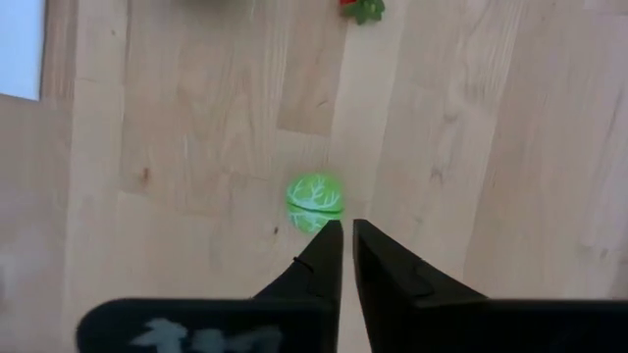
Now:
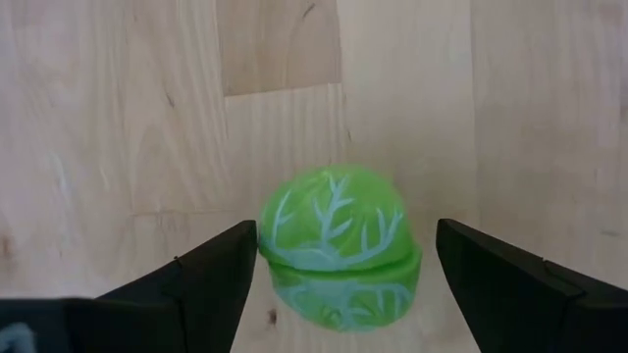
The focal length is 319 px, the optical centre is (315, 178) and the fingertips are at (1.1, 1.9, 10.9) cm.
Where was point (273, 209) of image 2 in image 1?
[295, 184]
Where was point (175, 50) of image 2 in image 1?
[258, 102]
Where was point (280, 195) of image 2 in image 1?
[297, 179]
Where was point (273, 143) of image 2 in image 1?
[294, 155]
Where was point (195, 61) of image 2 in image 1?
[267, 110]
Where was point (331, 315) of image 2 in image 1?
[308, 225]
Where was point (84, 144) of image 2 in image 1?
[201, 134]
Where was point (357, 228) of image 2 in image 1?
[324, 196]
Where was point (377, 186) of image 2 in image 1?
[334, 182]
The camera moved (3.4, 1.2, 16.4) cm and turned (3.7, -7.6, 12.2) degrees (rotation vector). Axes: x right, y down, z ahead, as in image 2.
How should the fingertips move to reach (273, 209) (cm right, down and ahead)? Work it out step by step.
Same point in image 1: (295, 184)
Lens distortion: small
Corrected for the turn = (295, 184) rotated by (-3.7, 7.6, -12.2) degrees = (341, 204)
Disparity in x = 341 - 273 = 68 px
Pixels from centre = 341 - 315 = 26 px
Depth = (focal length * move right - pixels from centre * move ahead) / disparity = (319 * 3.4 - 26 * 16.4) / 68 = (1084.6 - 426.4) / 68 = 658.2 / 68 = 9.7 cm
Right of the camera = (x - centre x) * depth / focal length = (273 - 315) * 9.7 / 319 = -1.3 cm
Down from the camera = (y - centre y) * depth / focal length = (209 - 178) * 9.7 / 319 = 0.9 cm
From the fingertips = (right, down, depth) - fingertips = (-1.3, 0.9, 9.7) - (1.1, 1.9, 10.9) = (-2.4, -1.0, -1.2) cm
Between the fingers? maybe
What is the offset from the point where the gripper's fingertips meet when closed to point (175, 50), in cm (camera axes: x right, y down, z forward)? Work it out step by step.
Same point in image 1: (258, 102)
Lens distortion: small
Corrected for the turn = (258, 102) rotated by (-3.7, 7.6, -12.2) degrees = (289, 133)
Disparity in x = 289 - 175 = 114 px
Pixels from centre = 289 - 315 = -26 px
Depth = (focal length * move right - pixels from centre * move ahead) / disparity = (319 * 3.4 - (-26) * 16.4) / 114 = (1084.6 - (-426.4)) / 114 = 1511 / 114 = 13.3 cm
Right of the camera = (x - centre x) * depth / focal length = (175 - 315) * 13.3 / 319 = -5.8 cm
Down from the camera = (y - centre y) * depth / focal length = (50 - 178) * 13.3 / 319 = -5.3 cm
From the fingertips = (right, down, depth) - fingertips = (-5.8, -5.3, 13.3) - (1.1, 1.9, 10.9) = (-6.9, -7.2, 2.4) cm
Between the fingers? no
